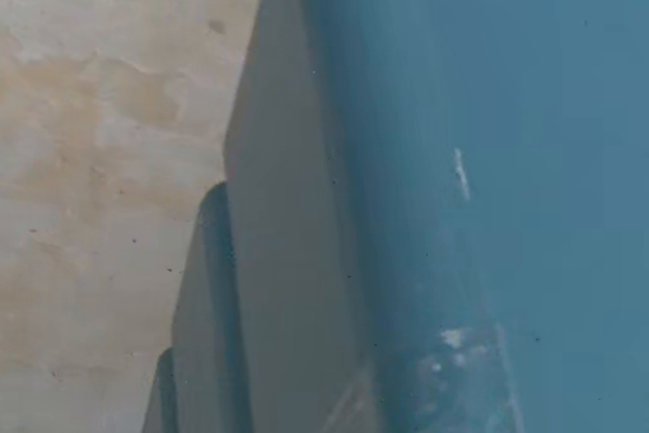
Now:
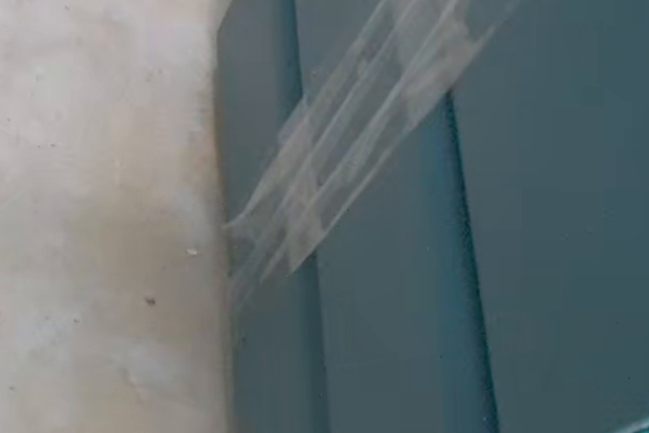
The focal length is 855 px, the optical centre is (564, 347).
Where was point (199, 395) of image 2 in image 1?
out of view
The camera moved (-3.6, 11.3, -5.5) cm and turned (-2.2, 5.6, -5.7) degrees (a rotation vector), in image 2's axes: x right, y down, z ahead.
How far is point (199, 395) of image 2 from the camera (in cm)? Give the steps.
In image 1: out of view, so can't triangulate
Depth by eye ≈ 28.9 cm
